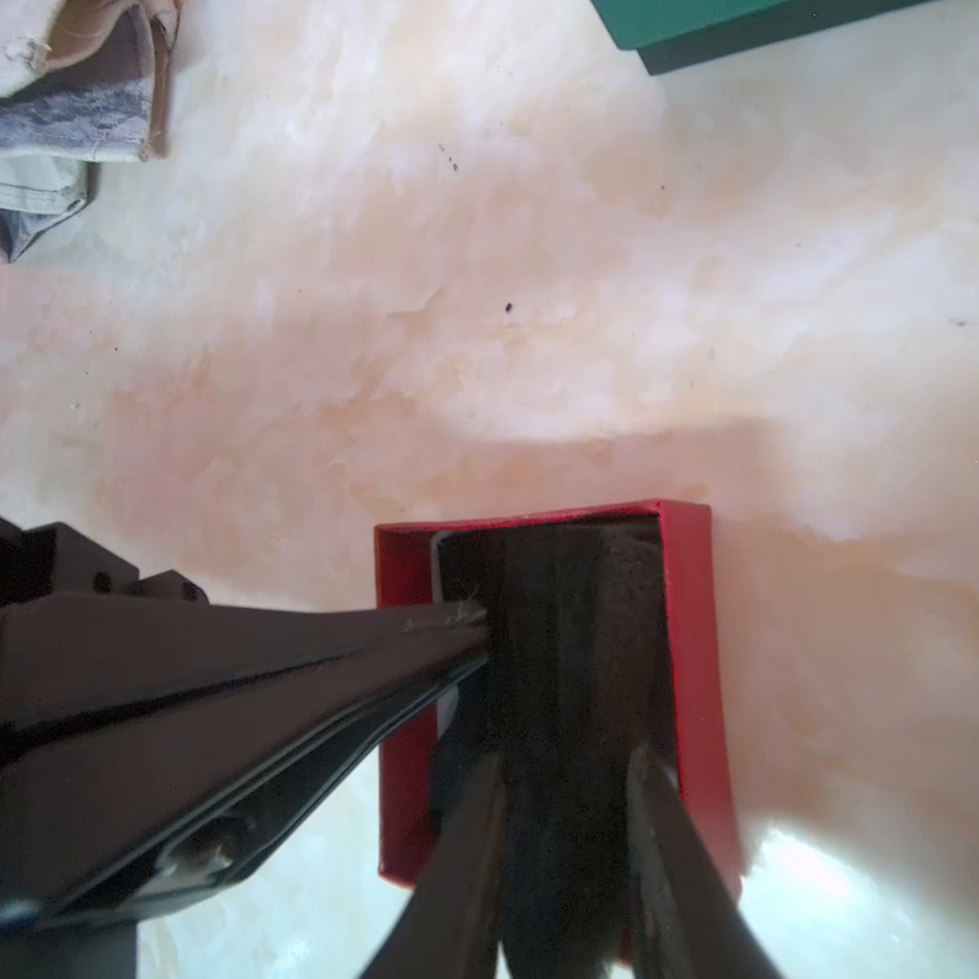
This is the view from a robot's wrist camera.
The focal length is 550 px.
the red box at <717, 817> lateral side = right
